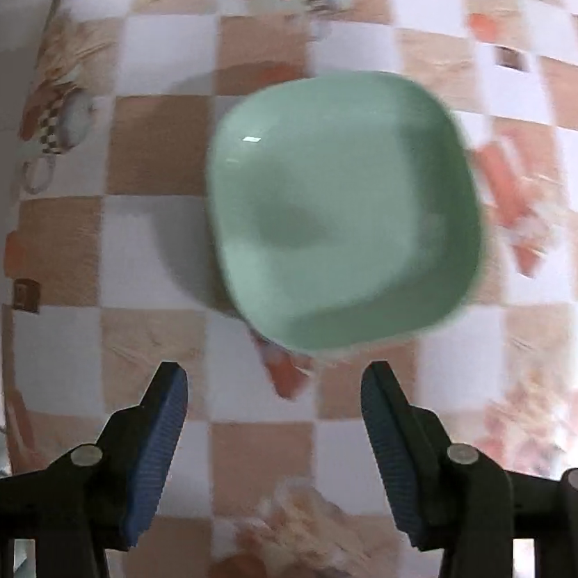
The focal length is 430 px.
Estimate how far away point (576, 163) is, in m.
0.253
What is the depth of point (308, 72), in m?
0.250
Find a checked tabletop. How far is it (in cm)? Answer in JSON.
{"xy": [172, 202], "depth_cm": 23.7}
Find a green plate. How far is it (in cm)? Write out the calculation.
Position in the image: (343, 209)
Opposite edges: (317, 76), (371, 343)
Apparent size = √((371 - 317)² + (343 - 76)²) = 272 px
Actual size ≈ 14.1 cm
Distance from the camera = focal length · actual size / apparent size = 430 · 14.1 / 272 = 22.3 cm
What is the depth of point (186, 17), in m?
0.248
